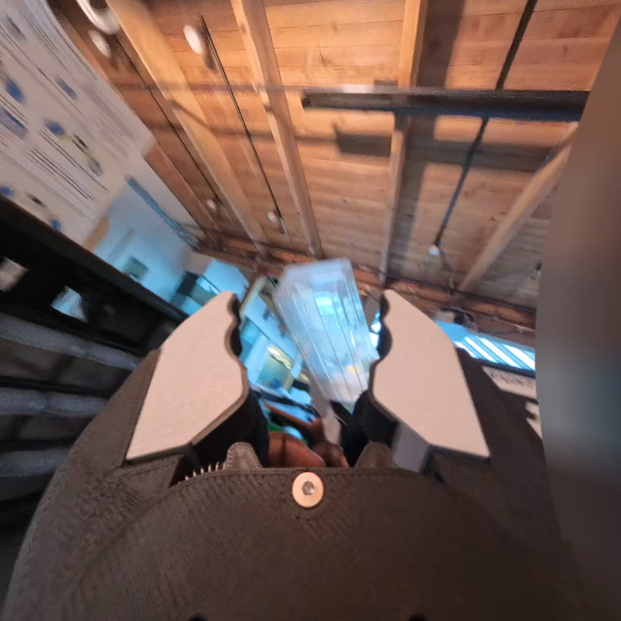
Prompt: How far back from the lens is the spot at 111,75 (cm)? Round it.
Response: Approx. 322 cm

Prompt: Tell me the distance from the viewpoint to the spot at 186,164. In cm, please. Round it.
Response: Approx. 421 cm

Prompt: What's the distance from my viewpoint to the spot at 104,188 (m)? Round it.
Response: Approx. 0.53 m

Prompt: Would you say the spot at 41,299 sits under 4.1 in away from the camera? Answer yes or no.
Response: No

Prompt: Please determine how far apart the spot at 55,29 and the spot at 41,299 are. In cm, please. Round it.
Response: Approx. 59 cm

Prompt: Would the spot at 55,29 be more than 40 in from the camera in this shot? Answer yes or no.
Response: No

